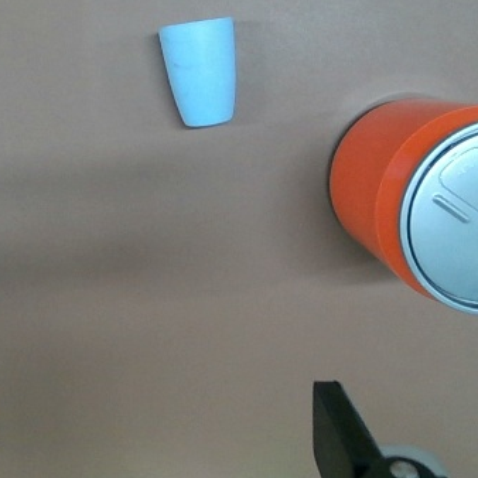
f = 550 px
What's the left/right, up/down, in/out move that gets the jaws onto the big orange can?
right by 181mm, up by 31mm, forward by 325mm
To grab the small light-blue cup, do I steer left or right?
right
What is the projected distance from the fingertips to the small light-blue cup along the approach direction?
roughly 408mm
